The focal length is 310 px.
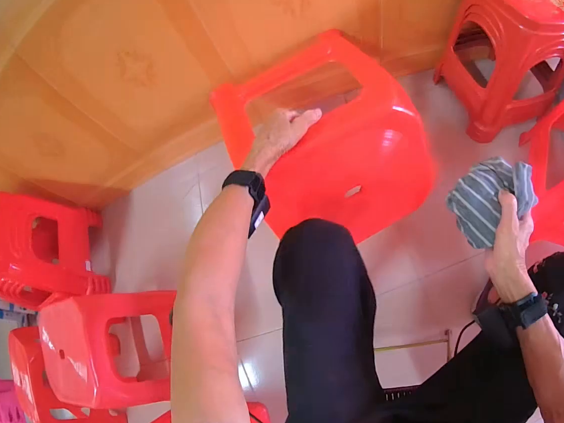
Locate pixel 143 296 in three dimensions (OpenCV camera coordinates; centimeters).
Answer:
(-31.3, 17.3, 60.4)

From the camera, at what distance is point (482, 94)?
675mm

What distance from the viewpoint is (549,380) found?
22.1 cm

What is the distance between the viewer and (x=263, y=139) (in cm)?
42.1

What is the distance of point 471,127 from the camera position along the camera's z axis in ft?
2.60

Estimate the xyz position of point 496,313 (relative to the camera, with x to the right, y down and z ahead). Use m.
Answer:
(0.256, 0.130, 0.294)

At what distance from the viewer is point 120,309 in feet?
1.92

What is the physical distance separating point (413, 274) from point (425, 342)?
0.634 feet

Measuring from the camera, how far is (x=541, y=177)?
0.57 metres

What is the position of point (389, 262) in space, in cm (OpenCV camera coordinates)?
(29.4, 14.2, 80.0)

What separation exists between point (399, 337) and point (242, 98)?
714 mm

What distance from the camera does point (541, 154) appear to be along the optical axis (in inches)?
23.36

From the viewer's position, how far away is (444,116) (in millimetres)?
920

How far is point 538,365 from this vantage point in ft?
0.79

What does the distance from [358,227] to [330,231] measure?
14.8 cm
